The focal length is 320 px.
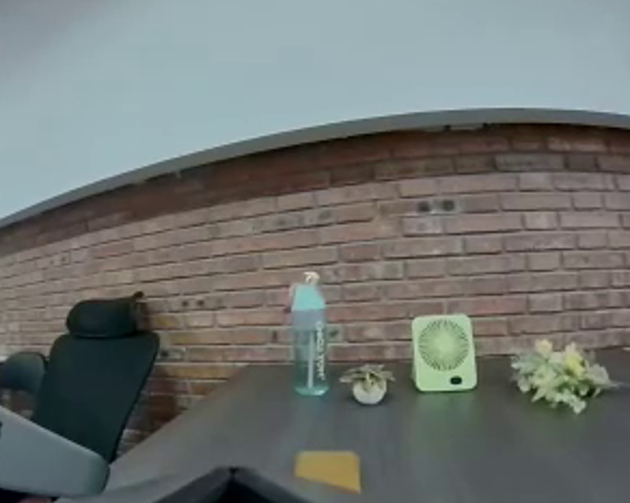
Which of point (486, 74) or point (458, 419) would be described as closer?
point (458, 419)

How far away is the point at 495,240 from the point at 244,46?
945mm

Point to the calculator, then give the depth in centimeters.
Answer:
(331, 471), 34.8 centimeters

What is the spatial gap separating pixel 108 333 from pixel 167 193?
21.47 inches

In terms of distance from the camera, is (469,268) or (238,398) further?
(469,268)

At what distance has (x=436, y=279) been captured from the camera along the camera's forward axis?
0.964 meters

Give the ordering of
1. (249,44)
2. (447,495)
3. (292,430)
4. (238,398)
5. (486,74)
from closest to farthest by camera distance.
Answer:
1. (447,495)
2. (292,430)
3. (238,398)
4. (486,74)
5. (249,44)

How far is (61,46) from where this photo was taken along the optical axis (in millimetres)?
1076

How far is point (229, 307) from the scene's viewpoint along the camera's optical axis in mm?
1038

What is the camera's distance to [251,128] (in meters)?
0.936

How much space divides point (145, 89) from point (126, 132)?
16.4 cm

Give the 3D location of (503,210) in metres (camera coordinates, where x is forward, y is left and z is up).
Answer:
(0.959, -0.563, 0.134)

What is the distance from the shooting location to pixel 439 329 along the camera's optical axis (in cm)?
71.7

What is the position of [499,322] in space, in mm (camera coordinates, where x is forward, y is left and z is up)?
(926, -553, -191)

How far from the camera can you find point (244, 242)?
105.3cm

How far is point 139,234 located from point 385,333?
3.063 feet

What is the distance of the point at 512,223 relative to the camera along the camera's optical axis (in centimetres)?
95.2

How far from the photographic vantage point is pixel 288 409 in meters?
0.604
